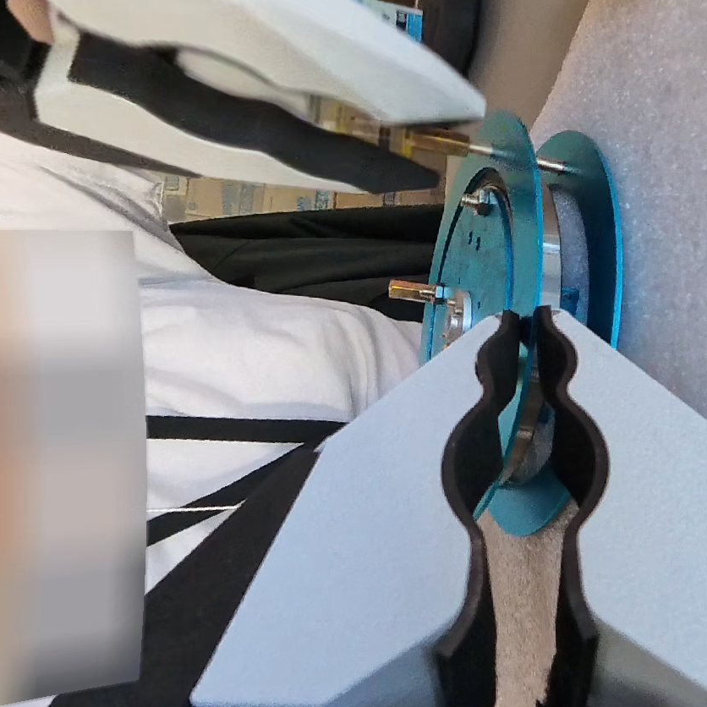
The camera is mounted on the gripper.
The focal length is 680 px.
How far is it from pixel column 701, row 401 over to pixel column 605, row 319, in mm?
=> 41 millimeters
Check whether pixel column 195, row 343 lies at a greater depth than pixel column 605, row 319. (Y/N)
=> Y
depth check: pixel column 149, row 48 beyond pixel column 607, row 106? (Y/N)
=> Y
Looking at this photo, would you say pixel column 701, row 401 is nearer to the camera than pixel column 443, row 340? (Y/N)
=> Y
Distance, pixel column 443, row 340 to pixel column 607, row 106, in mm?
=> 88 millimeters
